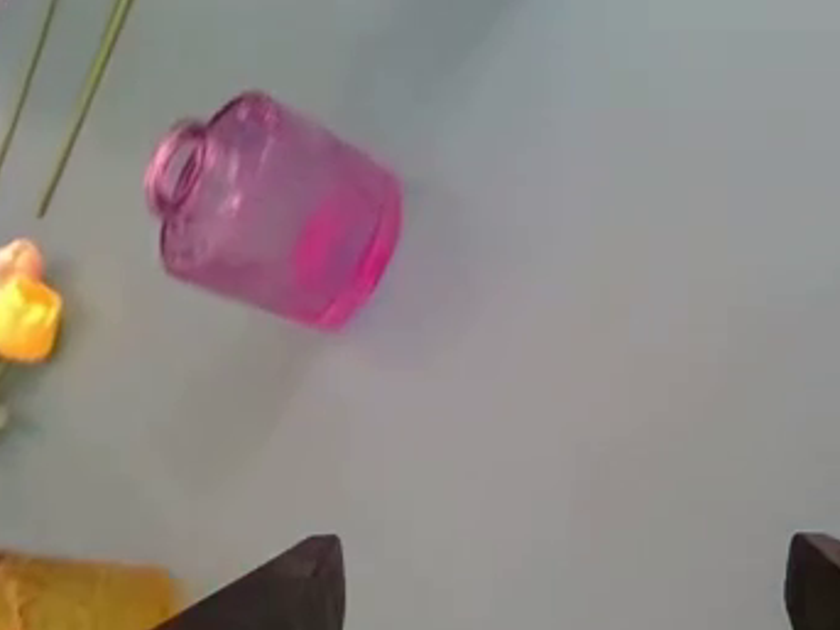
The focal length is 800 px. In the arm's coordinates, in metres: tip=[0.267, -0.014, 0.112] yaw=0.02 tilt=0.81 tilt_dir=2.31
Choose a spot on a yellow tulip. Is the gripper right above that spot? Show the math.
Yellow tulip: at (20, 319)
Spot straight below the gripper: (821, 588)
Offset right in the image ≈ -0.379 m
Offset up in the image ≈ 0.143 m
Image right, in the arm's axes = (cos(yaw), sin(yaw)) = (cos(0.02), sin(0.02)) = (1.000, 0.020)
Image up, in the arm's axes = (-sin(yaw), cos(yaw)) = (-0.020, 1.000)
Move = offset right × image right + offset up × image up = -0.379 × (1.000, 0.020) + 0.143 × (-0.020, 1.000) = (-0.382, 0.135) m
New position = tip + move = (0.267, -0.014) + (-0.382, 0.135) = (-0.115, 0.121) m
Distance to move = √((-0.382)² + 0.135²) = 0.405 m
Lined up (within 0.02 m)? 0.405 ≥ 0.02, so no
